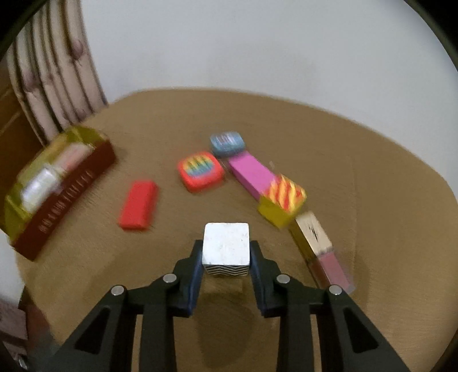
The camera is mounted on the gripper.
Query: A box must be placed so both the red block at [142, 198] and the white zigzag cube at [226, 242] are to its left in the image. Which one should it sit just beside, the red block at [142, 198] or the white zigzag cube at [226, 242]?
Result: the white zigzag cube
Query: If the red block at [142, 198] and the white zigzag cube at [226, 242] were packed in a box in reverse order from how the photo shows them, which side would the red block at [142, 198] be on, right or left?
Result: right
